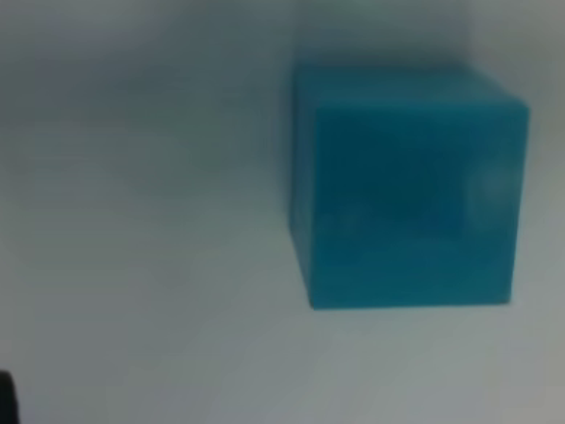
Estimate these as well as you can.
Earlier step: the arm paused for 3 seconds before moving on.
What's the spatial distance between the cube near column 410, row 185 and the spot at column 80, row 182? 7.2cm
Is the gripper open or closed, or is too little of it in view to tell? Too little in view
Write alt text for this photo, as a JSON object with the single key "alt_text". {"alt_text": "A blurry close-up of a plain blue cube on a pale grey surface, with a small dark shape at the lower-left edge."}
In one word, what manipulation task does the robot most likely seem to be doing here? Picking
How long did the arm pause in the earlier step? 3 seconds
